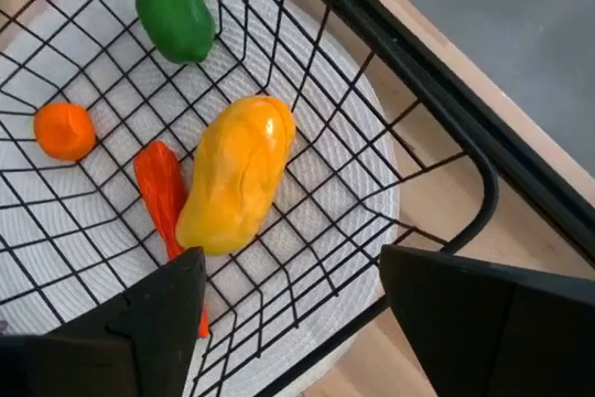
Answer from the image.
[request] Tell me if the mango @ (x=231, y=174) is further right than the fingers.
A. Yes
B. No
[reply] B
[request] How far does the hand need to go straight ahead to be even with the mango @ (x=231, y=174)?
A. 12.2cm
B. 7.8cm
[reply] A
